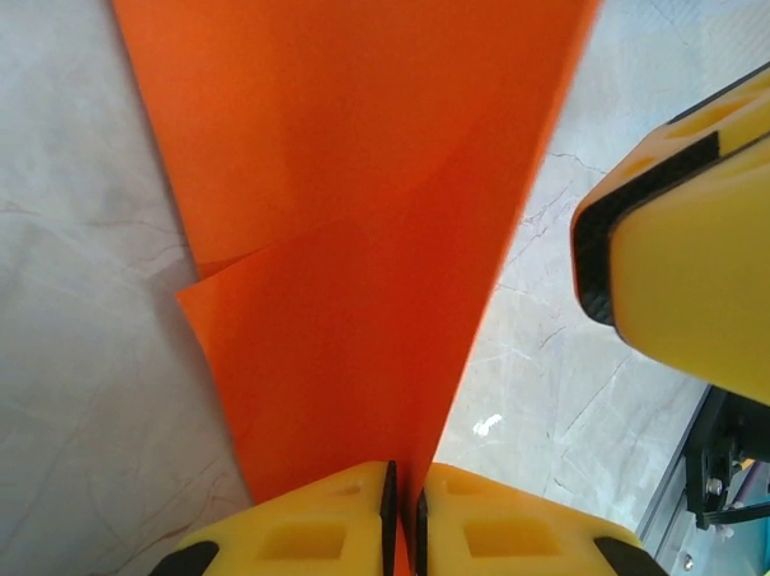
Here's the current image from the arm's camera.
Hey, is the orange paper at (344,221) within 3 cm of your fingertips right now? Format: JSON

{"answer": false}

